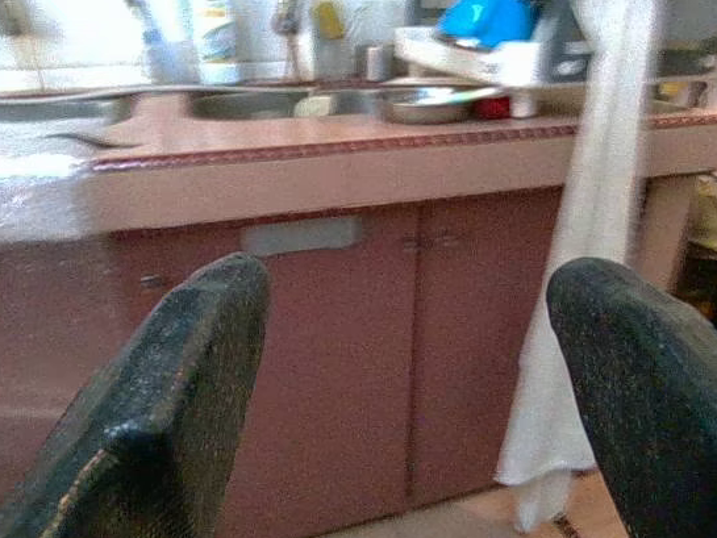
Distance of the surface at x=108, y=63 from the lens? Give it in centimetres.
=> 98.1 centimetres
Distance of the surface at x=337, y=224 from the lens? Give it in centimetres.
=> 68.8 centimetres
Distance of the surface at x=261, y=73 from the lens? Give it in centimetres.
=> 106.2 centimetres
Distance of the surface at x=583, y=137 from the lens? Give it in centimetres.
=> 65.7 centimetres
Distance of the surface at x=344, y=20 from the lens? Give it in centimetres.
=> 104.8 centimetres
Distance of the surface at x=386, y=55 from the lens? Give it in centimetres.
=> 103.9 centimetres
